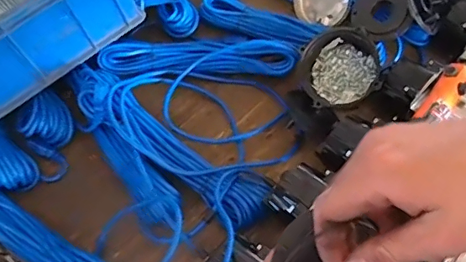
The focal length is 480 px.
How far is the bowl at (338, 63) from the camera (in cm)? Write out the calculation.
Edges: (296, 69), (381, 69)
Physical span ~ 13.8 cm
Apparent span = 381 - 296 = 85 px
Distance = focal length * physical span / apparent span = 480 * 13.8 / 85 = 77.9 cm
